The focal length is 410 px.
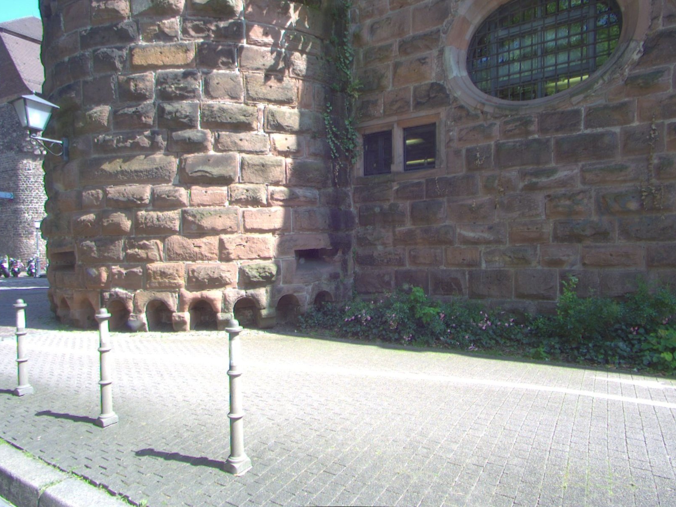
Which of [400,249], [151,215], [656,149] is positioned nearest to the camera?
[656,149]

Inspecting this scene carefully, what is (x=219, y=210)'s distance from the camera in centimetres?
682

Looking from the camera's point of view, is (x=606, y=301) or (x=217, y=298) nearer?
(x=606, y=301)

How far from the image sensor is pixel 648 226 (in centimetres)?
566

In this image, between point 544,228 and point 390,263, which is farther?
point 390,263

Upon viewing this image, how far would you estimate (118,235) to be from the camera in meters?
6.91

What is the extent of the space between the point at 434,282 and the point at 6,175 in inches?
1685

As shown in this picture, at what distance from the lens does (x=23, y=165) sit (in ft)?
116

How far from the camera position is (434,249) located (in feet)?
23.9

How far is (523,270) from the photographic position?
6536mm

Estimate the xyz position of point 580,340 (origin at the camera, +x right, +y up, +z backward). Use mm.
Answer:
(3020, -1040, -5097)

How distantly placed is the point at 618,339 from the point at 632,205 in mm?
1888

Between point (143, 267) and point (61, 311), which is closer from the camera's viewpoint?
point (143, 267)

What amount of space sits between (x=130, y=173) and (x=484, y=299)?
20.2ft

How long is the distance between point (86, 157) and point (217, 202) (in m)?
2.42

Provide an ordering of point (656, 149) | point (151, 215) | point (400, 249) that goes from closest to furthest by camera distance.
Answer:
point (656, 149) < point (151, 215) < point (400, 249)

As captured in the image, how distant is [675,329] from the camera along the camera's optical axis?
501cm

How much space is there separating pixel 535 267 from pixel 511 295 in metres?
0.58

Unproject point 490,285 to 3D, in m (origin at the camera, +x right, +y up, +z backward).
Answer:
(2.51, -0.51, -6.77)

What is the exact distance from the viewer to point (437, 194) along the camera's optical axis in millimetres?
7207

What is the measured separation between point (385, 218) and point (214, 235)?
3048mm

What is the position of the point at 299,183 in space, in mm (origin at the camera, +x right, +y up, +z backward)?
(-666, 1178, -7319)

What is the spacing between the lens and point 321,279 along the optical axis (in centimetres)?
757
